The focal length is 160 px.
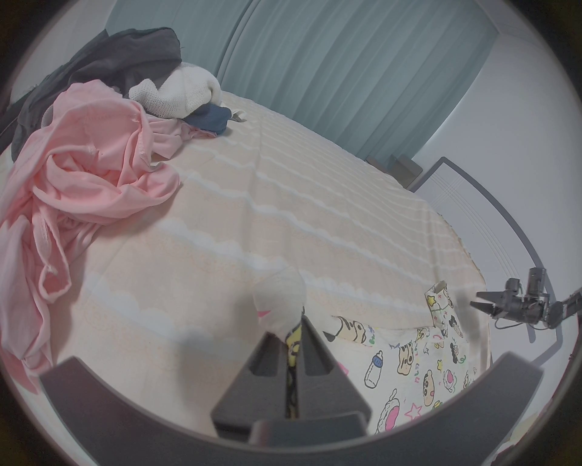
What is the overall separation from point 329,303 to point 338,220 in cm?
15.4

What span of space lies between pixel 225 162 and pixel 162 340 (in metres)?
0.235

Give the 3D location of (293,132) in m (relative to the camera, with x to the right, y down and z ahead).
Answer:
(0.013, -0.410, 0.575)

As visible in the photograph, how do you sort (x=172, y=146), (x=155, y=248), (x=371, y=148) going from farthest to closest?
(x=371, y=148) > (x=172, y=146) > (x=155, y=248)

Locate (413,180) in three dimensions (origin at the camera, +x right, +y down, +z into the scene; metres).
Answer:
(1.036, -0.439, 1.077)

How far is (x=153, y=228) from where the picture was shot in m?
0.113

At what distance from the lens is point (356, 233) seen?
268mm

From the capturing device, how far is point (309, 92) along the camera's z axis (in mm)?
885

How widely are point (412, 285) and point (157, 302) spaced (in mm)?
380

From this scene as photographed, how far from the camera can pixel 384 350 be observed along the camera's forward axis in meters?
0.121

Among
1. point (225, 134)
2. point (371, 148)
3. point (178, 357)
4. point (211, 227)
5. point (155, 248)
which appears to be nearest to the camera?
point (178, 357)

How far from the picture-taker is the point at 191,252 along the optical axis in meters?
0.119

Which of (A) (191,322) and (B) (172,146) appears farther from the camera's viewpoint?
(B) (172,146)

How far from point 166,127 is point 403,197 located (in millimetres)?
866

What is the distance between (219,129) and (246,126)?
0.500 ft

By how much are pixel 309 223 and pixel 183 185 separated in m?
0.169

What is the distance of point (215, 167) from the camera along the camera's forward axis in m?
0.203

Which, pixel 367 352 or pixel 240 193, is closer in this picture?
pixel 367 352

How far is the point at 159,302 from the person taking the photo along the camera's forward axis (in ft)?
0.276

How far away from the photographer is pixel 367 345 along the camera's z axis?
4.65 inches

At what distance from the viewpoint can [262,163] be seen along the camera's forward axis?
271 mm

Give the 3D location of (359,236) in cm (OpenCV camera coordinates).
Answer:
(12.1, 0.6, 26.6)

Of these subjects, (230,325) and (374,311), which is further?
(374,311)
